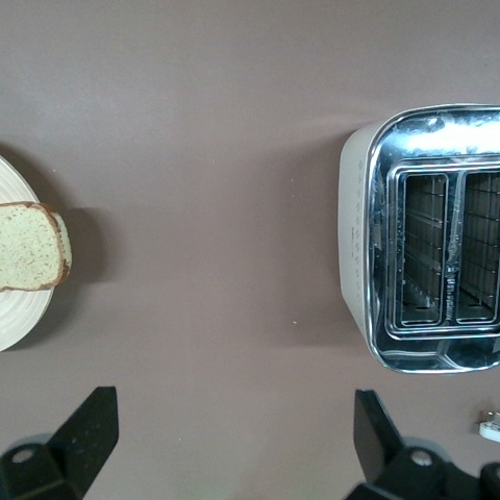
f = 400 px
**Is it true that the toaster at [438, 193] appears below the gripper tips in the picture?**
no

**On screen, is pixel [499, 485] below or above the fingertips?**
below

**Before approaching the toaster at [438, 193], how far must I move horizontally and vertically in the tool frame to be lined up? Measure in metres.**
right: 0.169 meters, up: 0.089 meters

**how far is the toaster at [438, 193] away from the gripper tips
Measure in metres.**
approx. 0.284 meters

